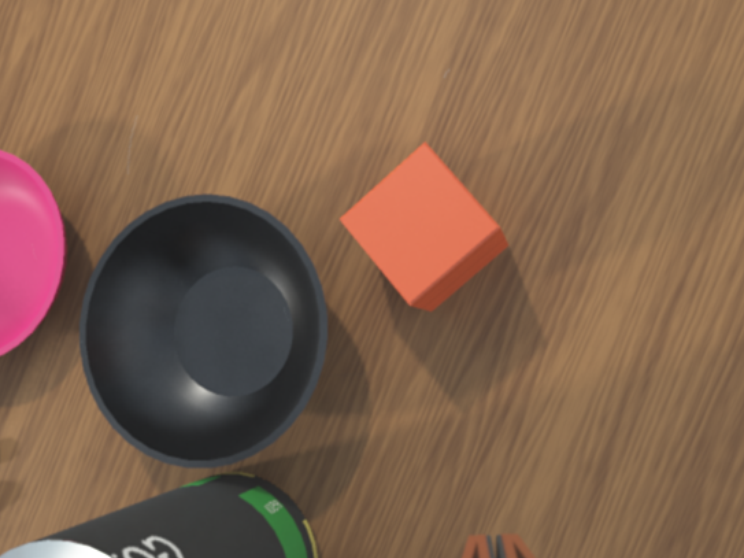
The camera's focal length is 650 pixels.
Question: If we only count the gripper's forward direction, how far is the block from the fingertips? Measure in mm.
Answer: 127 millimetres

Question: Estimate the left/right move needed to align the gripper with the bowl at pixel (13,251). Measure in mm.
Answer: left 204 millimetres

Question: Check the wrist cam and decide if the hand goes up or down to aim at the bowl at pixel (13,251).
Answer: up

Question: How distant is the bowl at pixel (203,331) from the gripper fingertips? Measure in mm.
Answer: 202 millimetres

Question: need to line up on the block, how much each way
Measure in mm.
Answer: left 10 millimetres, up 38 millimetres

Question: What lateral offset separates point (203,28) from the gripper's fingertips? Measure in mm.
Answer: left 110 millimetres

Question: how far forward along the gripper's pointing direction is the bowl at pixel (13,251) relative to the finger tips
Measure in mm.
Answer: 206 millimetres

